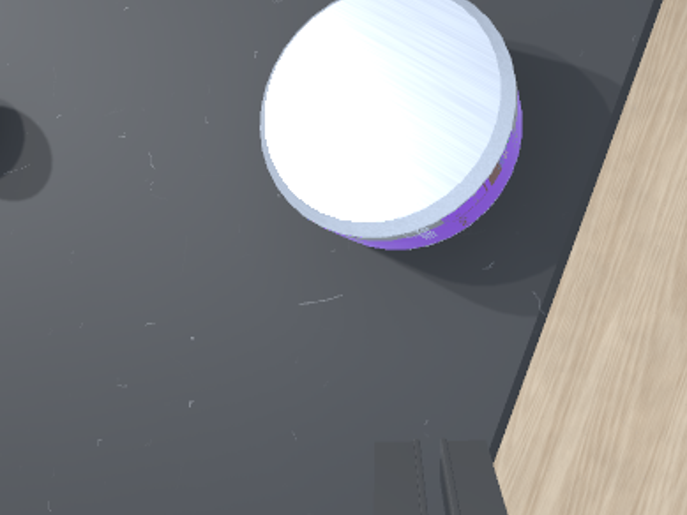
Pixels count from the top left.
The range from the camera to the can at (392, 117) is 6.6 in.
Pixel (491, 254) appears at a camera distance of 7.3 in.
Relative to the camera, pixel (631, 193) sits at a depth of 37.9 in.
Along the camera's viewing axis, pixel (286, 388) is 8.2 in out.
